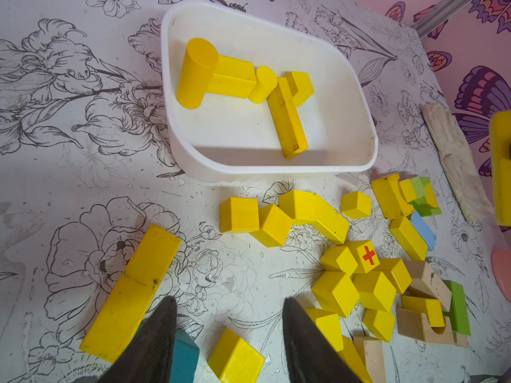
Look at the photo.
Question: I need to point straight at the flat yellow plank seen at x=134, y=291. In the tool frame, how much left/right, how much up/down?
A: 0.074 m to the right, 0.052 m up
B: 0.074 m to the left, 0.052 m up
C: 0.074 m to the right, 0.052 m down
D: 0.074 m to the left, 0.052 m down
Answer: D

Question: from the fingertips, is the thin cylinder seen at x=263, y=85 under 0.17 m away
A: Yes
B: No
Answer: B

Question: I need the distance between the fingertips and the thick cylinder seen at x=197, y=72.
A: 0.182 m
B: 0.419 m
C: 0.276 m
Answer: A

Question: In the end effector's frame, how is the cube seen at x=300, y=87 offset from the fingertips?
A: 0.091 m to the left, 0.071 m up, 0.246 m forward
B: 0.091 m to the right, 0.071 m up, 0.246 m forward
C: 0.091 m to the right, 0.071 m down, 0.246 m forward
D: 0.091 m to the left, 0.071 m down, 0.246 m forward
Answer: B

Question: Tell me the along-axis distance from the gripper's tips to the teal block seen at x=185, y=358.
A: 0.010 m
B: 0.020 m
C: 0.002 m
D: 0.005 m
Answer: B

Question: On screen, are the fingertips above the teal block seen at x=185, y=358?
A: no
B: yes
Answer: B

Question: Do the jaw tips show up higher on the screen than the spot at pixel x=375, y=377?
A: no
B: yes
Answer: B

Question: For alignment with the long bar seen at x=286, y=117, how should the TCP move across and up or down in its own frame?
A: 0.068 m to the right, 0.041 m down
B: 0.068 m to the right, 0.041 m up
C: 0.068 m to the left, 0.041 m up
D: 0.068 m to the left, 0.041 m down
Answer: B

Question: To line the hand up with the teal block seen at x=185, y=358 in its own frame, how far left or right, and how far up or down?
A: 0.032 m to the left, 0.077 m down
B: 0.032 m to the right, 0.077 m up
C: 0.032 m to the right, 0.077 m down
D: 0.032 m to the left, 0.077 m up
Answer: A

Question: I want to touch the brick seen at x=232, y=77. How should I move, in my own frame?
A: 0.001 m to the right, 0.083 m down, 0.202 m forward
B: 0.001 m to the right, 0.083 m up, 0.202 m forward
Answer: B

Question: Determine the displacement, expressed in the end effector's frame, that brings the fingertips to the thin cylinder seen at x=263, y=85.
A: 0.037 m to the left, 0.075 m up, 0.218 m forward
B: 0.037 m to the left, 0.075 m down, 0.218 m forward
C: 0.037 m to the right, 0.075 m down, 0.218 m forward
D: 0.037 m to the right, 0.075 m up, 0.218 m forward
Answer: D

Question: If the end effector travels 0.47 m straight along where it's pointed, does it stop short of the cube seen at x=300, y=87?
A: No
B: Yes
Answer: A

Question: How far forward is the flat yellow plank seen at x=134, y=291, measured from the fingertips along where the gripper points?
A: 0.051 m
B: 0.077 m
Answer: A

